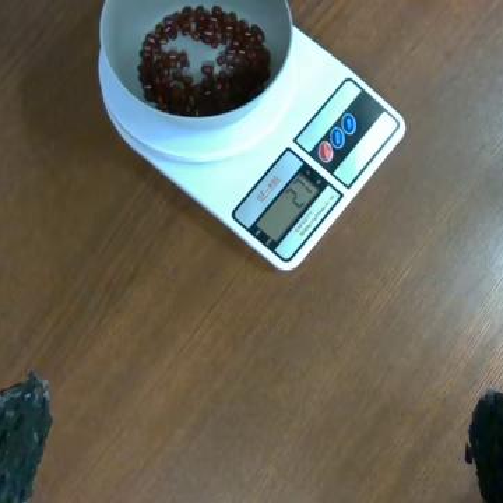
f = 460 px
(1) Left or right: which way must the jaws travel to line up with the scale bowl located at <125, 20>?
Solution: For the scale bowl located at <125, 20>, it's left.
(2) Can you tell how far the red button located at <327, 152> is from the camera? No need to be exact.
Solution: It's roughly 0.34 m from the lens.
(3) In the left-right direction, how far is the blue MODE button located at <348, 123> from the fingers? No need to be exact.
Solution: 0.06 m to the right, roughly.
